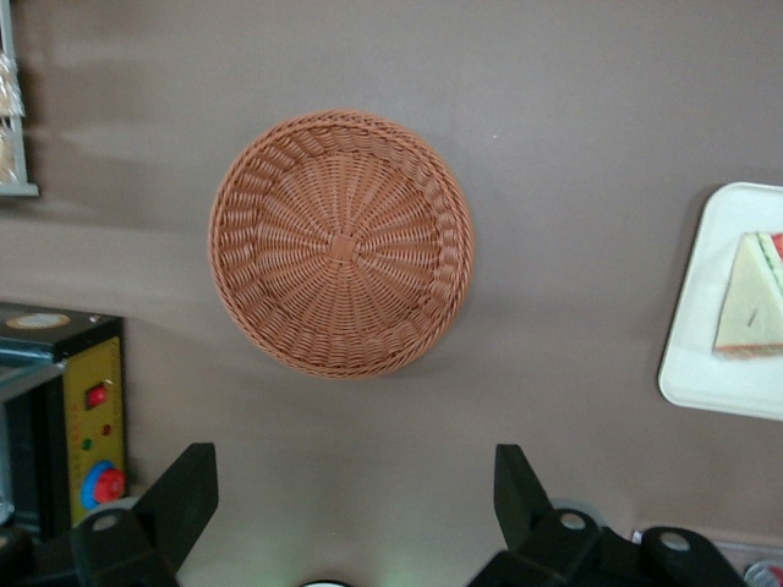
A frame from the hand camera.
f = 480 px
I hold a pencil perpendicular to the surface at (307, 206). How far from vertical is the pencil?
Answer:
about 1 deg
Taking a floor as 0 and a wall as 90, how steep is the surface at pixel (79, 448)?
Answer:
about 90 deg
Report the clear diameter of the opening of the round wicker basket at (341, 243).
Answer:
about 27.6 centimetres
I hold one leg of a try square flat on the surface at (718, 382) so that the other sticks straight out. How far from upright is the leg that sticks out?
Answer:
about 1 deg
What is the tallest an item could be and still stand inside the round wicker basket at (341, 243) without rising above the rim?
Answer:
about 4.4 centimetres
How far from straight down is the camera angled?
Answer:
about 13 deg
